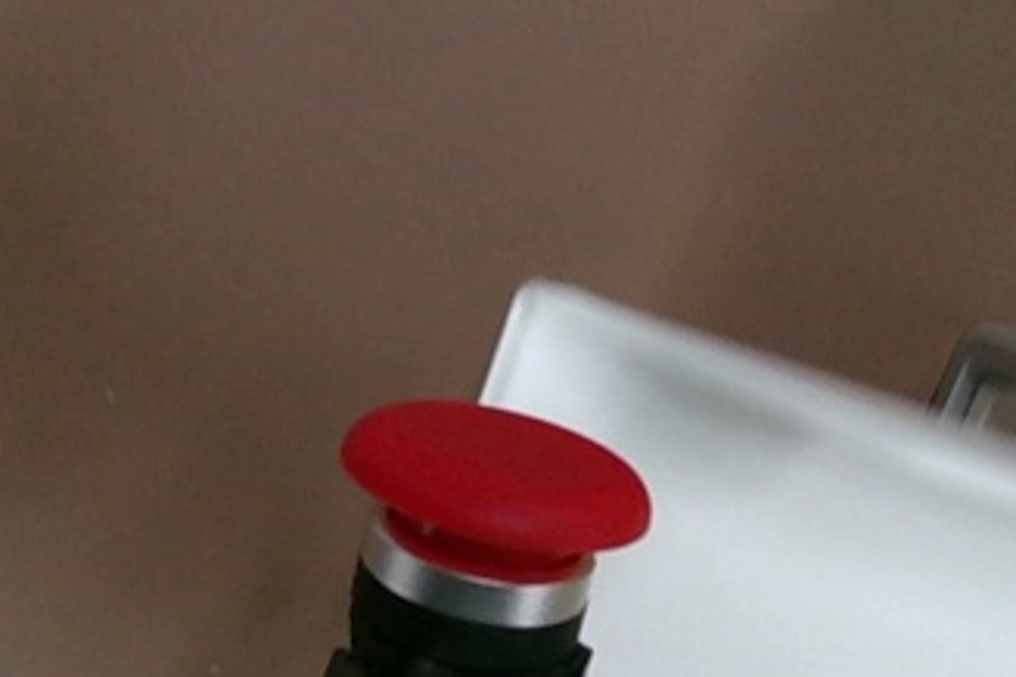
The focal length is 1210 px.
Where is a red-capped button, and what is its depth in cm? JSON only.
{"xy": [495, 495], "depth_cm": 13.9}
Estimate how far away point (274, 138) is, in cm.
39.7
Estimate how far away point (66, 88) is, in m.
0.393
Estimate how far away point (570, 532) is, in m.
0.137
